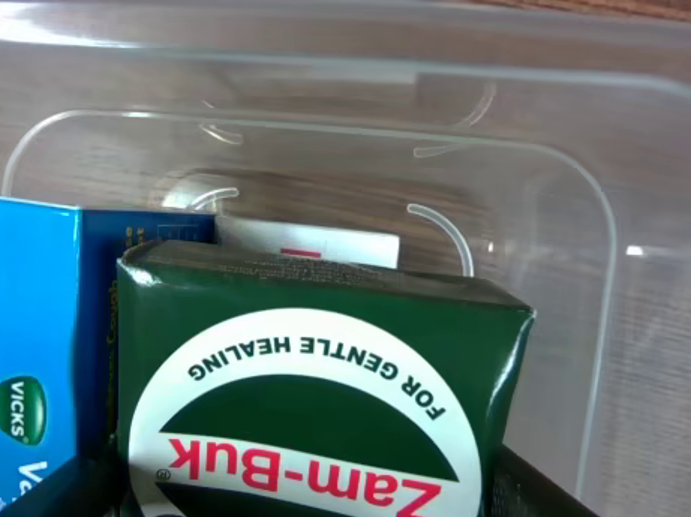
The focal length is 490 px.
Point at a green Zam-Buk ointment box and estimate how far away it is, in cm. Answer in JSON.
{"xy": [318, 373], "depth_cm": 7.1}
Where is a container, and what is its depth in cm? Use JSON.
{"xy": [555, 143], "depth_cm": 15.0}
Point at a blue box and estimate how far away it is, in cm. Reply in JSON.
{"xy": [35, 249], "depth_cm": 7.6}
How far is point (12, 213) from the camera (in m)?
0.076
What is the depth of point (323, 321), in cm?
7.0
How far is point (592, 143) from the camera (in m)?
0.149
